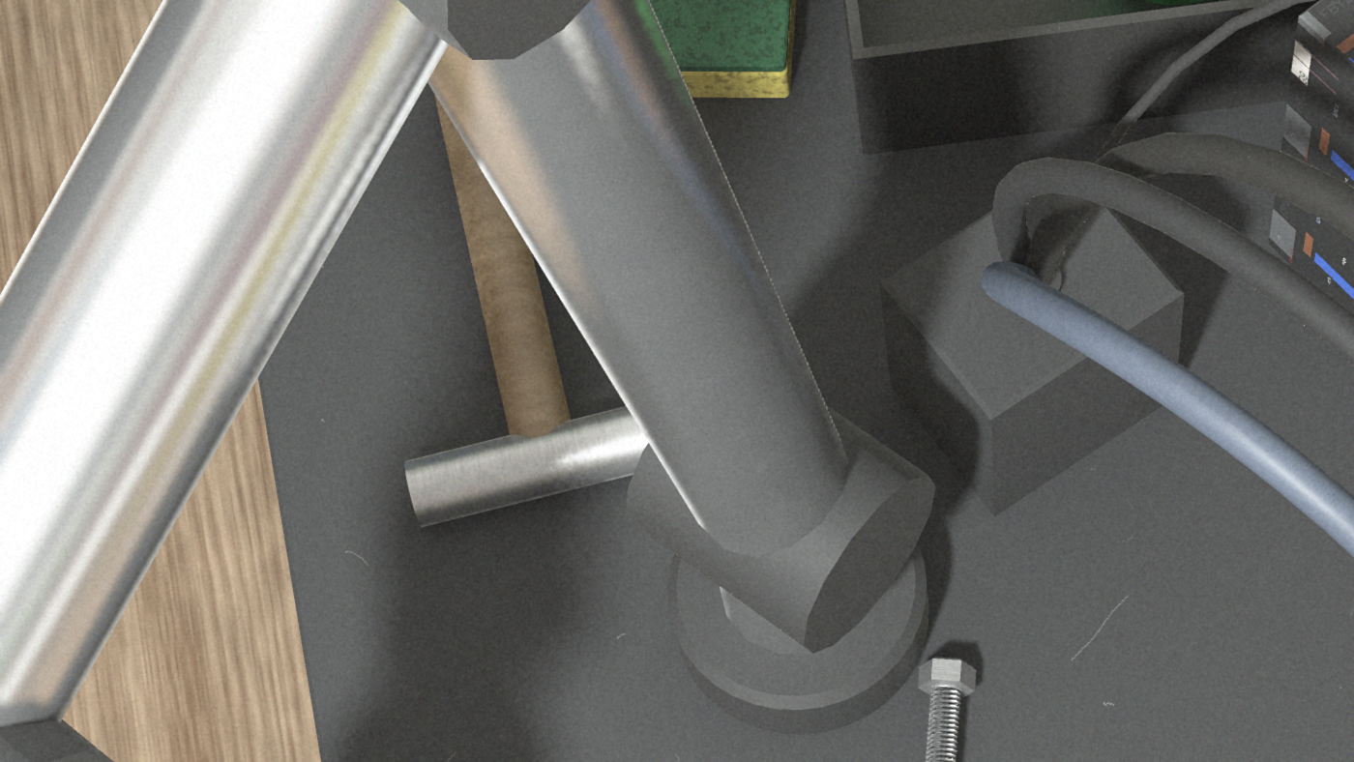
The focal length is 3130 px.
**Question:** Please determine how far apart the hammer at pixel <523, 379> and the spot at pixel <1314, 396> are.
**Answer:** 0.31 m

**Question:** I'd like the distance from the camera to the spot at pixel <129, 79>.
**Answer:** 0.67 m

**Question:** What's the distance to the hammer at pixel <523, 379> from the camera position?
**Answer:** 1.24 m

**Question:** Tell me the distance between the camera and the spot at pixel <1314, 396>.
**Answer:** 1.23 m

